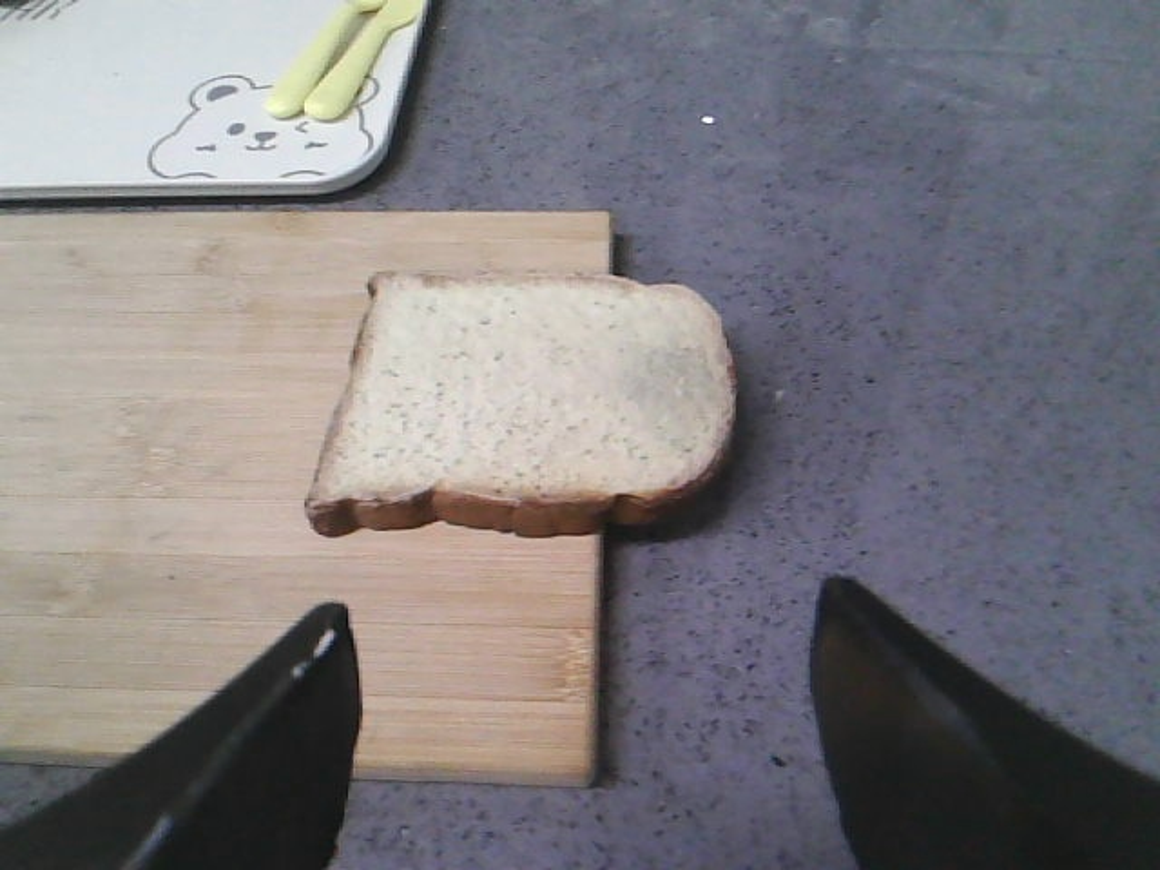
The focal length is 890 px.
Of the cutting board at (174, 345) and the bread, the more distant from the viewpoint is the cutting board.
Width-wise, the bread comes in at 0.136 m.
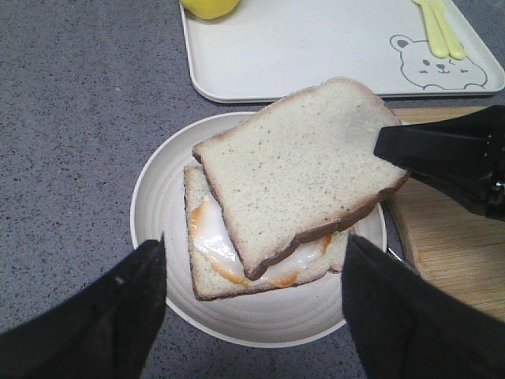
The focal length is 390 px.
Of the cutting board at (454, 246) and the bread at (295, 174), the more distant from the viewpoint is the cutting board.
